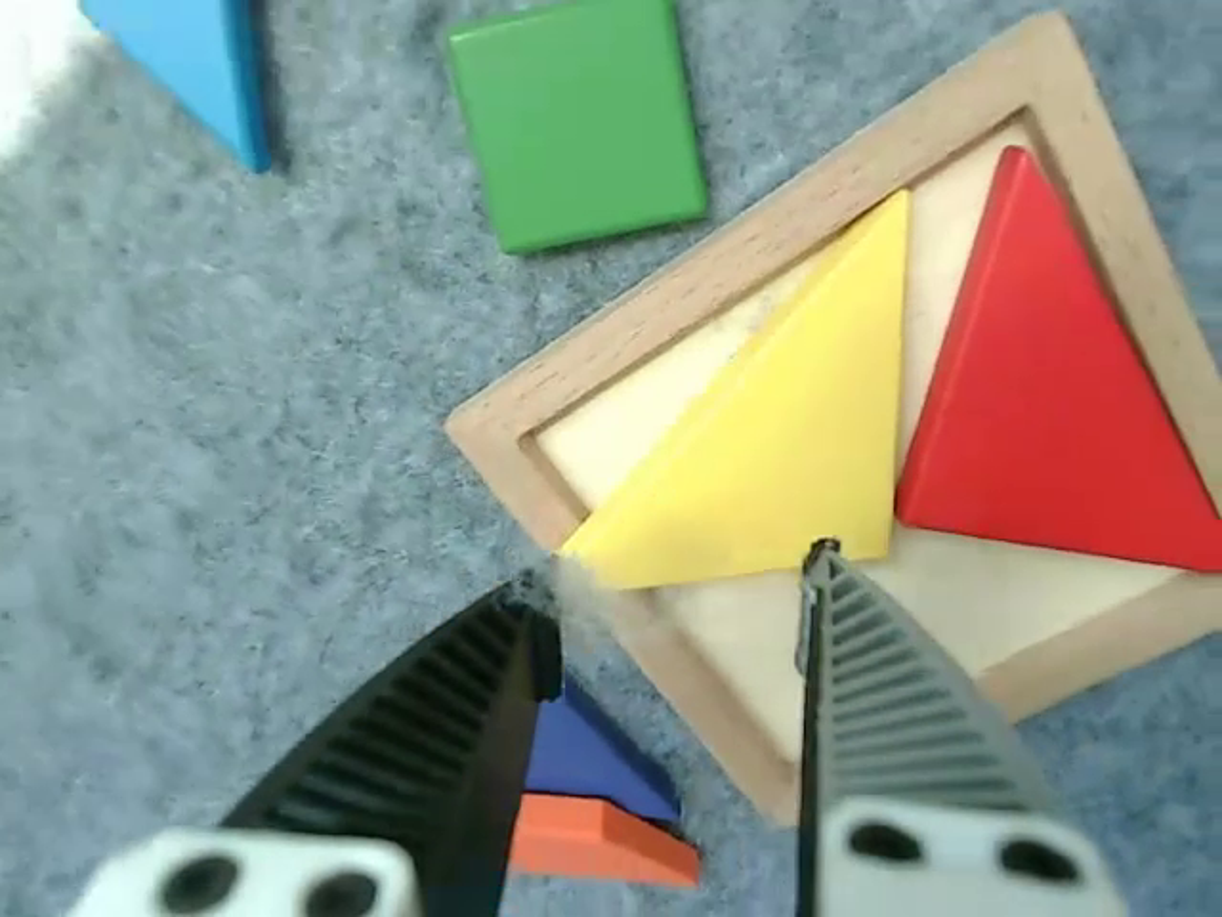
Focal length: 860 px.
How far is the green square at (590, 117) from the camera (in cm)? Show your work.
True span ≈ 3.5 cm
Opposite edges: (470, 141), (689, 98)
Span in pixels = sqrt((689 - 470)^2 + (141 - 98)^2) = 223 px
Depth = focal length * true span / span in pixels = 860 * 3.5 / 223 = 13.5 cm
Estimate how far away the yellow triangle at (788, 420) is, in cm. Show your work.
True span ≈ 4.2 cm
Opposite edges: (724, 363), (892, 513)
Span in pixels = sqrt((892 - 724)^2 + (513 - 363)^2) = 225 px
Depth = focal length * true span / span in pixels = 860 * 4.2 / 225 = 16.1 cm
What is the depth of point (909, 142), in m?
0.133
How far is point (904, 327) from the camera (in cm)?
14.8
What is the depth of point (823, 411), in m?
0.150
